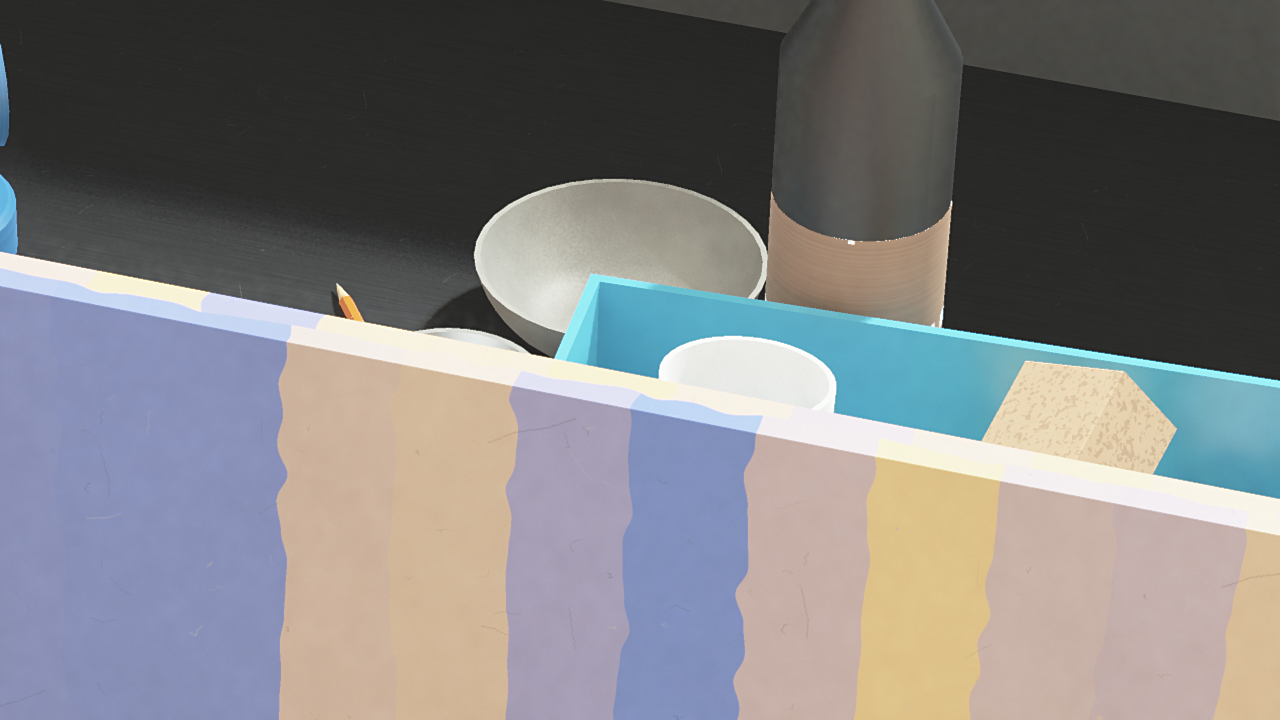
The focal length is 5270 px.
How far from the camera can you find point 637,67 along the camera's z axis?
2950 millimetres

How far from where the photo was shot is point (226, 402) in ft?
6.048

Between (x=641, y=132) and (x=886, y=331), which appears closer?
(x=886, y=331)

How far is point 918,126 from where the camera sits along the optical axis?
2497 mm

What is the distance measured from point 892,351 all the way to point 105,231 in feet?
1.585

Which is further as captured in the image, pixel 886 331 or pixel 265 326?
pixel 886 331

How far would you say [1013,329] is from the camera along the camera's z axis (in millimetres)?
2747

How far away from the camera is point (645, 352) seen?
2.571 metres

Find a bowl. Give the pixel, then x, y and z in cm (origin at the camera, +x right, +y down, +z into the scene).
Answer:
(610, 239), at (-1.6, -6.3, 276.7)

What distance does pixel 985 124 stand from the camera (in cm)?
291.3

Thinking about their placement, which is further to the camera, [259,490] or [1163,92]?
[1163,92]

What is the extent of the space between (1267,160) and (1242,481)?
40.0 cm

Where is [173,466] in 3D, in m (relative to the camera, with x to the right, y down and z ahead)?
(-0.165, 0.038, 1.866)

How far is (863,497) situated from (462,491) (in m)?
0.146

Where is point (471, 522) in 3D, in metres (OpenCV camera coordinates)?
(-0.059, 0.057, 1.842)

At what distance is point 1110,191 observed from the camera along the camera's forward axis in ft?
9.385

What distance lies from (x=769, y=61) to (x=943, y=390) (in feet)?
1.512

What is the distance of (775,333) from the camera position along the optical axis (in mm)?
2547
